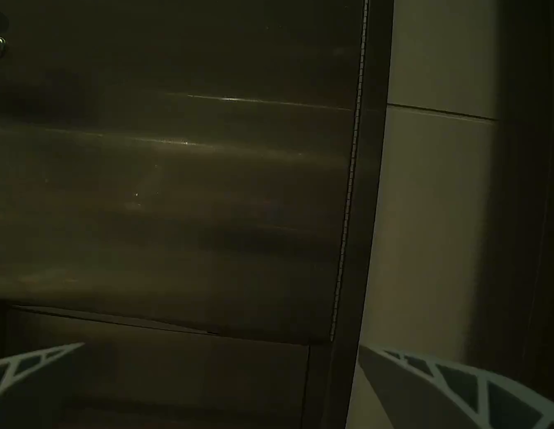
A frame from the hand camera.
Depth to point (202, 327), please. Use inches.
That's 15.4 inches.
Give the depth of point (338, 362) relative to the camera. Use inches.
I'd say 15.8 inches.
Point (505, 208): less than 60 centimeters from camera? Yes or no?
Yes
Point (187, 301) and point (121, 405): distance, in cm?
The distance is about 14.8 centimeters.
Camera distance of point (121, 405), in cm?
Point (121, 405) sits about 40.2 centimeters away.
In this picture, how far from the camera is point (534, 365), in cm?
Close to 40.9 centimeters.
